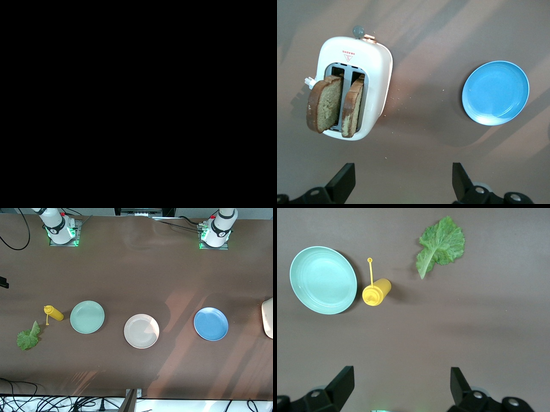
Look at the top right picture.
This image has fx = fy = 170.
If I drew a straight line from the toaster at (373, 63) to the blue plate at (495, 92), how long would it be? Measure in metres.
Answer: Best guess: 0.381 m.
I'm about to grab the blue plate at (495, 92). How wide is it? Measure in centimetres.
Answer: roughly 19.8 cm
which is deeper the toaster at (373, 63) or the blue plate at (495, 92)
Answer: The blue plate is deeper.
